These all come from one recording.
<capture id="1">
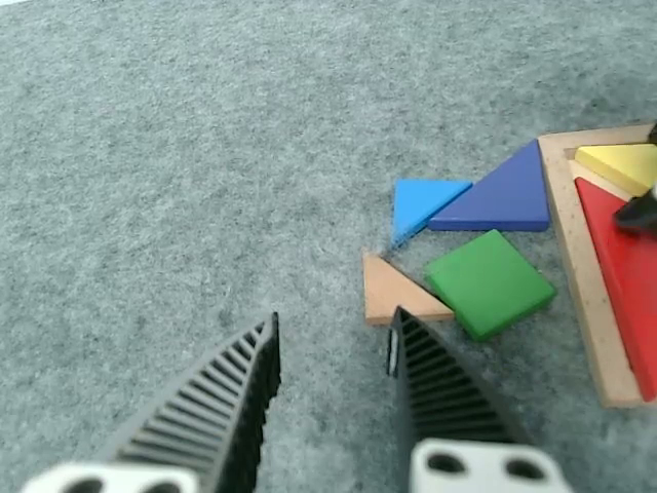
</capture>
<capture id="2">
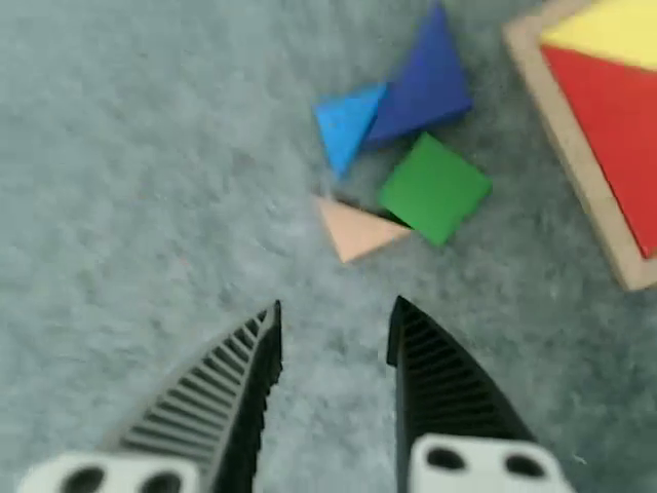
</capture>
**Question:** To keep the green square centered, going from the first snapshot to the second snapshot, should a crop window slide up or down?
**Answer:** Up

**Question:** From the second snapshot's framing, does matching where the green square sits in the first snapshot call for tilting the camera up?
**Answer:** Yes

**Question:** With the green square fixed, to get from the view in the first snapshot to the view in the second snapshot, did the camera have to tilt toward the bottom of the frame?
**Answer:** Yes

